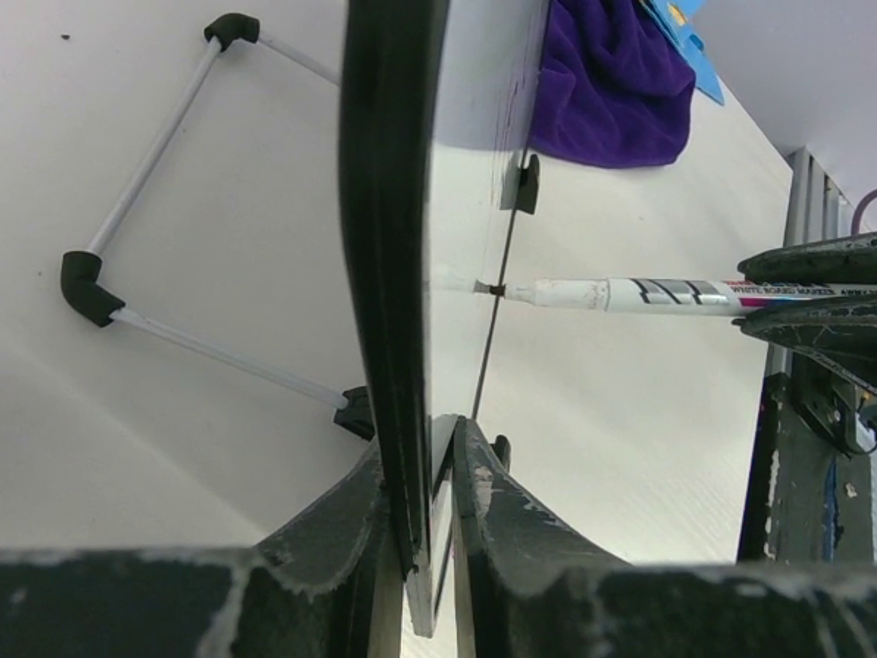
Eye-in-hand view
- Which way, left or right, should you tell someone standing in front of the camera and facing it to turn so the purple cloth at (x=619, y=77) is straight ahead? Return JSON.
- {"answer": "left"}
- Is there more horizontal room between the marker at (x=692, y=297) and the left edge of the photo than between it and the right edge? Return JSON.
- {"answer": "yes"}
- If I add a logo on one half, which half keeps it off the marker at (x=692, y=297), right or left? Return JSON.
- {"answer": "left"}
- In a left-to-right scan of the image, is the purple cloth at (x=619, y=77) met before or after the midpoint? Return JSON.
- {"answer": "after"}
